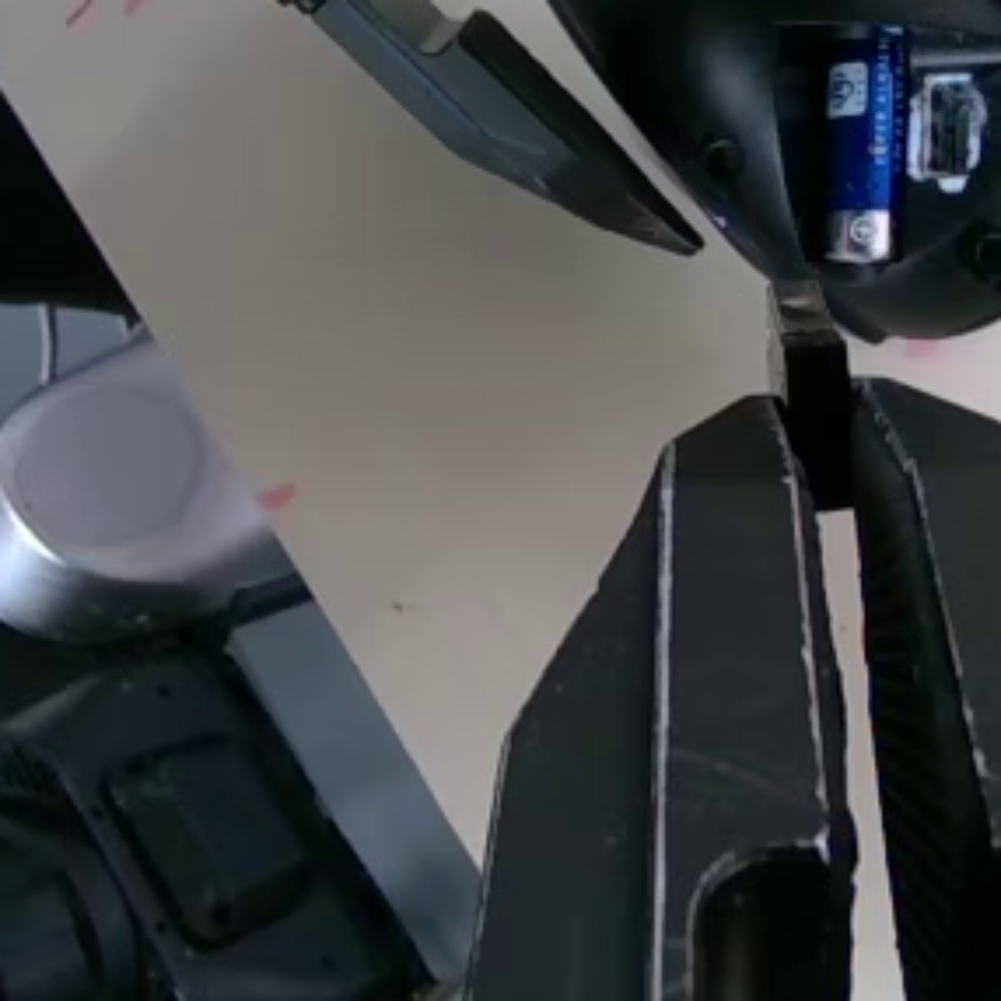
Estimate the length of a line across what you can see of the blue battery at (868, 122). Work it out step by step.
True size ≈ 3.2 cm
Opposite edges: (868, 40), (868, 264)
Apparent size = 264 − 40 = 224 px
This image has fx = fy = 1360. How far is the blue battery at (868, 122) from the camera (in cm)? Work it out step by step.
Depth = focal length × true size ÷ apparent size = 1360 × 3.2 ÷ 224 = 19.4 cm
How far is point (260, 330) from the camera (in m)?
0.267
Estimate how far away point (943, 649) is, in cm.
6.7
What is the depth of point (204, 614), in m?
0.447
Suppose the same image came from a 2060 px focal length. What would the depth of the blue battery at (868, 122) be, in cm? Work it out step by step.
Depth = focal length × true size ÷ apparent size = 2060 × 3.2 ÷ 224 = 29.4 cm
